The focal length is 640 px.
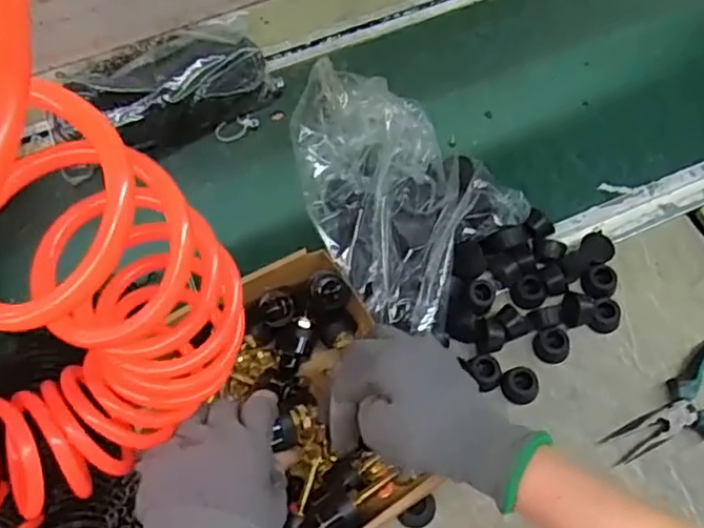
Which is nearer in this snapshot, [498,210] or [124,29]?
[124,29]

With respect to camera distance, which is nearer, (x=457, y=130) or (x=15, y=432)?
(x=15, y=432)

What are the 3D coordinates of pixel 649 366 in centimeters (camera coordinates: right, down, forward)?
(25.1, 8.7, 53.1)

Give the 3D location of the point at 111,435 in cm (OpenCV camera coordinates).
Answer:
(-13.6, 9.8, 37.1)

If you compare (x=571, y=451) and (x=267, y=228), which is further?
(x=267, y=228)

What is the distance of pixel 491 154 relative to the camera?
0.646 m

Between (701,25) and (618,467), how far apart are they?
52.8cm

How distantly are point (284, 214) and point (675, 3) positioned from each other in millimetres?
521

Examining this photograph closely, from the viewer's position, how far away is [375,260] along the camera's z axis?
1.759 ft

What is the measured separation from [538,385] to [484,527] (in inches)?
4.71

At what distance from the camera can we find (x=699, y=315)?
55.4cm

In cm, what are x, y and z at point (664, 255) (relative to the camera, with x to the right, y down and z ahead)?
(28.7, -0.8, 57.7)

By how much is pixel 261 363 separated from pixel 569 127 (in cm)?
38.9

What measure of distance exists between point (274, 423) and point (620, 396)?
0.289 m

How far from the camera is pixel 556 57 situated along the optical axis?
69.8 cm

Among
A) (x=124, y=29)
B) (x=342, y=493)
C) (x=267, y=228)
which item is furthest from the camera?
(x=267, y=228)

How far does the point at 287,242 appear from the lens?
64.6cm

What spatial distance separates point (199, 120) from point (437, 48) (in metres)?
0.273

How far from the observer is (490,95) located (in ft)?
2.234

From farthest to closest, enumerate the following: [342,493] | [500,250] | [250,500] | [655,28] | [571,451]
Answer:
1. [655,28]
2. [500,250]
3. [571,451]
4. [342,493]
5. [250,500]

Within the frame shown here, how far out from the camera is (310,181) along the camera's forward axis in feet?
1.749

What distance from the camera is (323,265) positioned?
55.1cm

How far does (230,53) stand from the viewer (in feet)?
2.289
